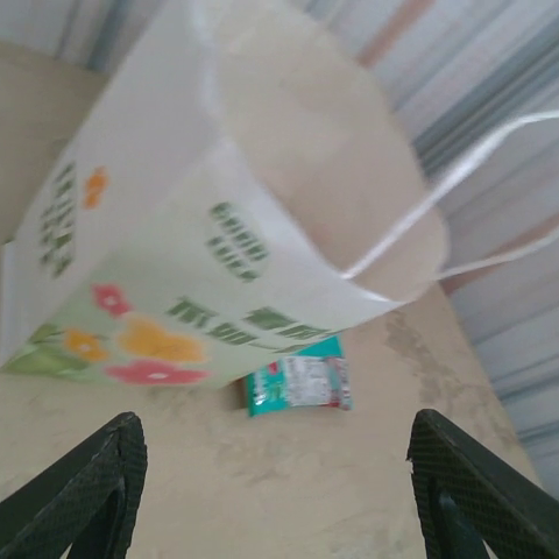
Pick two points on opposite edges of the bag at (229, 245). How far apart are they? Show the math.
Actual size ~ 26.7 cm
Edges: (154, 383), (338, 48)
Apparent size = sqrt((338 - 154)**2 + (383 - 48)**2) = 382 px
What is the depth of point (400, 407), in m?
0.577
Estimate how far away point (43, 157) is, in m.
0.438
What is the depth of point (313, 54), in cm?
32.5
